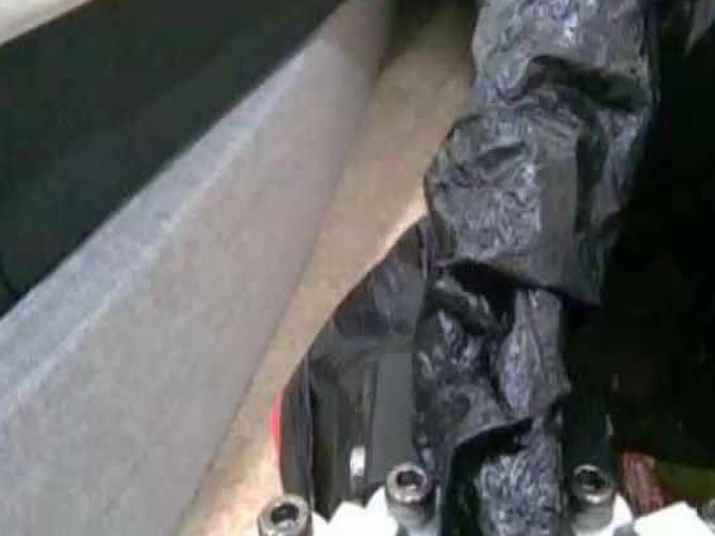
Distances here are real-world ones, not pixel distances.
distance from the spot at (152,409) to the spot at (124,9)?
Somewhere around 196 millimeters.
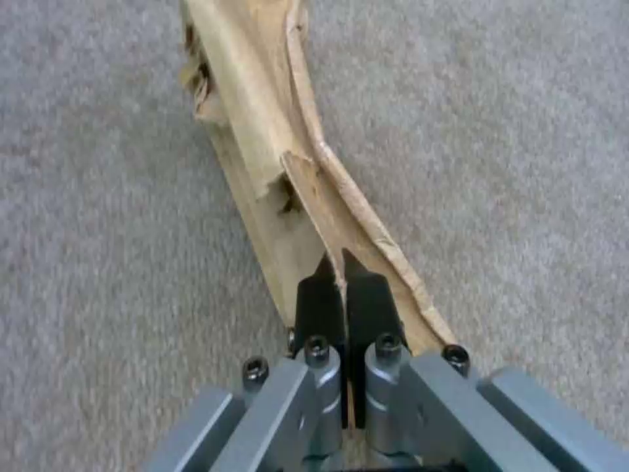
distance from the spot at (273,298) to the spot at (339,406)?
Somewhere around 74 millimeters.
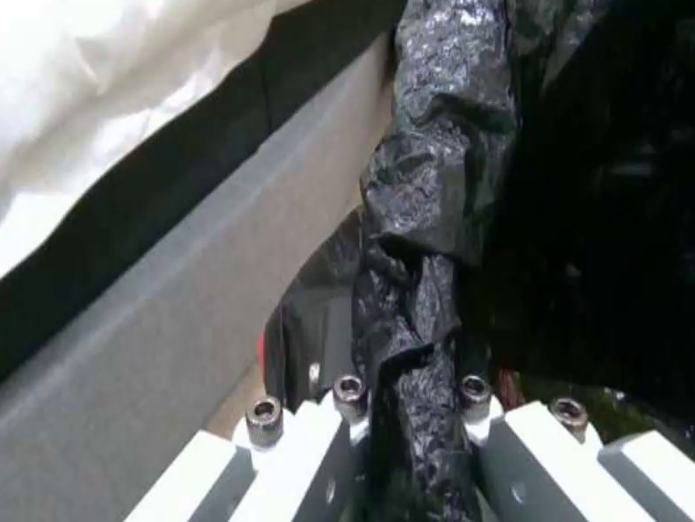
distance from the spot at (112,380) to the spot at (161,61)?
Somewhere around 202 millimeters.
